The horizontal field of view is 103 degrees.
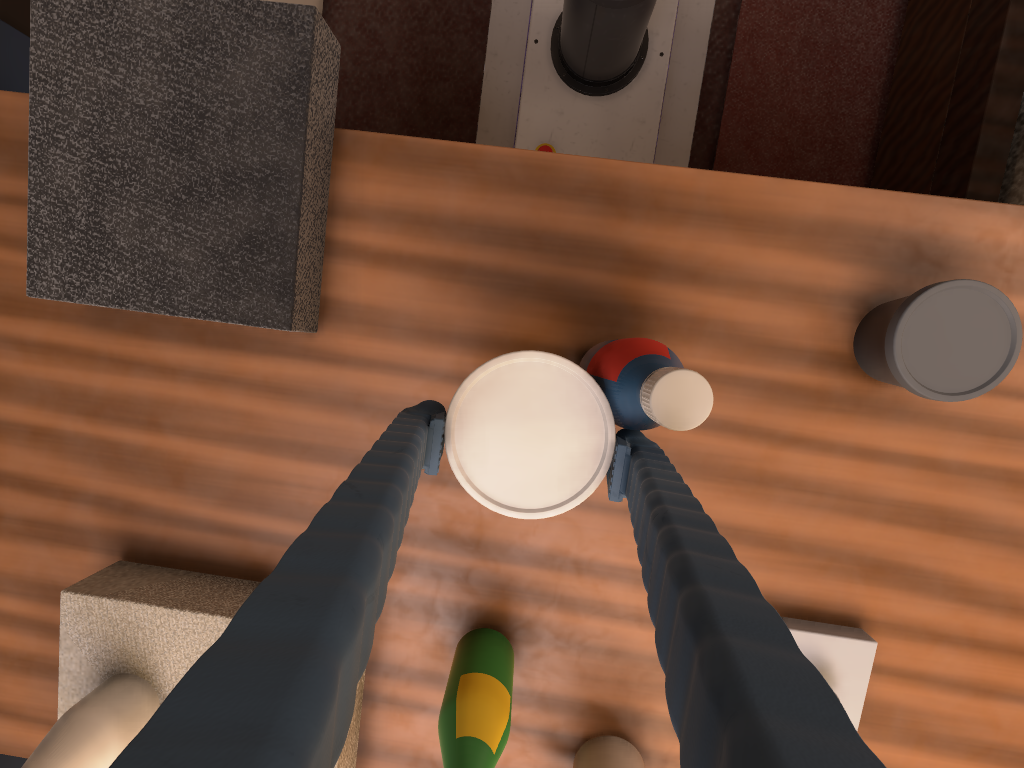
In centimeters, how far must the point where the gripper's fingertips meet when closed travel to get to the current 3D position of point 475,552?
16.9

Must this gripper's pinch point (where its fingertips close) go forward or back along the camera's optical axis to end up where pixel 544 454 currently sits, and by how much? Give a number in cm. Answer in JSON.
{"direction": "back", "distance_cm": 2.5}

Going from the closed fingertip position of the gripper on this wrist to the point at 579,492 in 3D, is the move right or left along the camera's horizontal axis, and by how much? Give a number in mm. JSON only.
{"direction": "right", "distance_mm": 35}

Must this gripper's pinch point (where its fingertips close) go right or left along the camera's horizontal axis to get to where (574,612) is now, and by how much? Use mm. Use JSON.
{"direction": "right", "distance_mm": 52}

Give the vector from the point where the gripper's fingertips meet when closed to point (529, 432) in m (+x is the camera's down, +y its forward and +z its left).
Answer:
(-0.014, -0.026, -0.001)

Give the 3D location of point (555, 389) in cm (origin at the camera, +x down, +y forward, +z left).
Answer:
(0.4, 27.0, -2.9)

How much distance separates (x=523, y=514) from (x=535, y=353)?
0.109 meters

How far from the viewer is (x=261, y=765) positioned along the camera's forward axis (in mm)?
49

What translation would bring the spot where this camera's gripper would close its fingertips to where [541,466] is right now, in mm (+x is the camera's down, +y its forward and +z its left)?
(9, -24, -9)

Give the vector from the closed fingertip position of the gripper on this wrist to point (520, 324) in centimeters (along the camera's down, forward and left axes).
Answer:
(-10.2, 8.6, 0.3)

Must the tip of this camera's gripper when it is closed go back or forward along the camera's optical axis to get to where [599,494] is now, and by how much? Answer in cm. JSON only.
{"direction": "forward", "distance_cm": 9.7}

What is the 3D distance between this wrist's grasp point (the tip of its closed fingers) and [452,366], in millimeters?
131

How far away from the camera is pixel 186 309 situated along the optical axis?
353 mm

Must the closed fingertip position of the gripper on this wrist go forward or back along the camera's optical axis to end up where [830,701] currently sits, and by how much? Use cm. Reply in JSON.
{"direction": "back", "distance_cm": 22.7}

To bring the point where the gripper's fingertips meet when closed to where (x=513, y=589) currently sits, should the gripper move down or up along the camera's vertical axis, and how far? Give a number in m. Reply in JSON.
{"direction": "down", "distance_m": 0.159}

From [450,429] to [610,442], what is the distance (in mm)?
106

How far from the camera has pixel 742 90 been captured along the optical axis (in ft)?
3.415

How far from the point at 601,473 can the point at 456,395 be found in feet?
0.358

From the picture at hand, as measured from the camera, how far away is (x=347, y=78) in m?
1.097

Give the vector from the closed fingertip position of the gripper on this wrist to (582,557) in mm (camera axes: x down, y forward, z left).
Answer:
(124, 103, -59)
